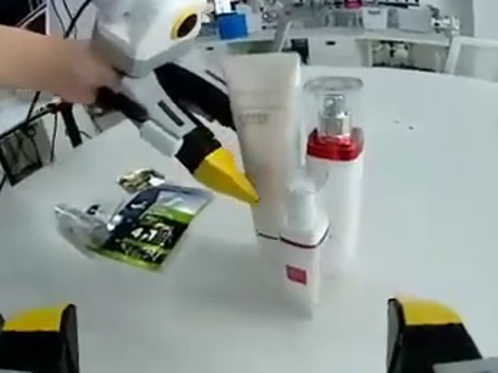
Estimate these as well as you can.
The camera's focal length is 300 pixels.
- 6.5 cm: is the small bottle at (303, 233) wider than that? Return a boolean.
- False
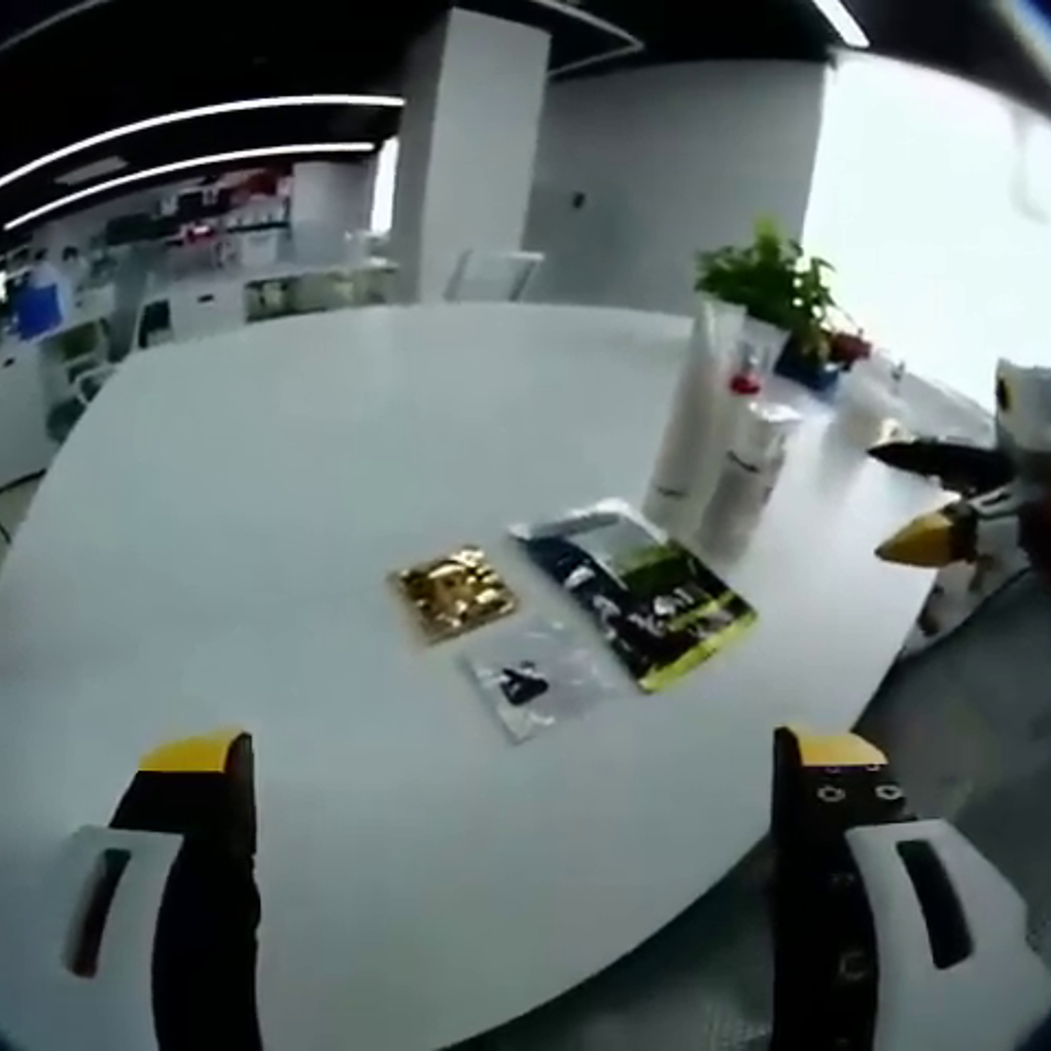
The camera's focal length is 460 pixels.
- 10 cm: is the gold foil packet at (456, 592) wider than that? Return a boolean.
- False
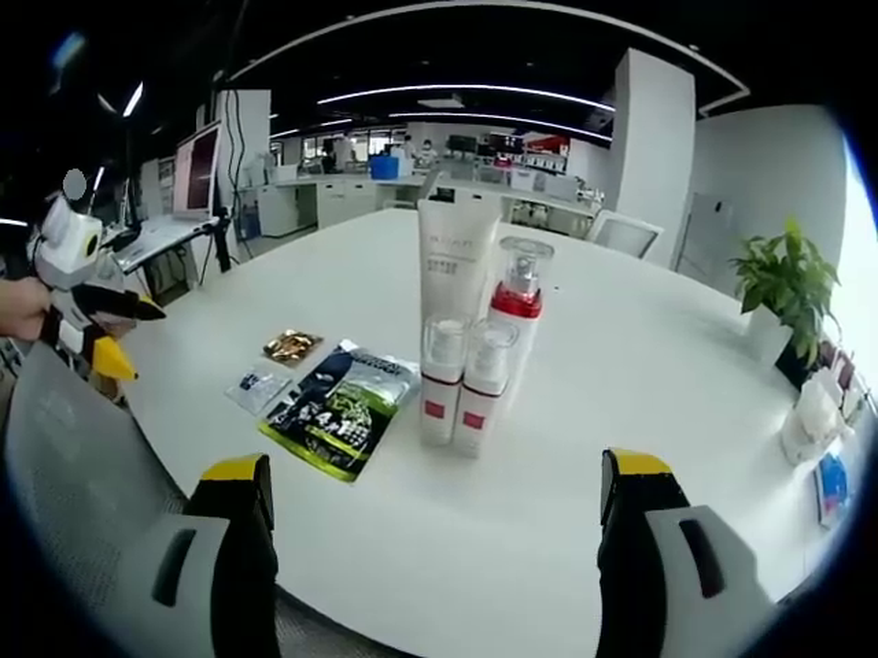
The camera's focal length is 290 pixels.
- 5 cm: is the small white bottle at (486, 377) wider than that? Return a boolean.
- False
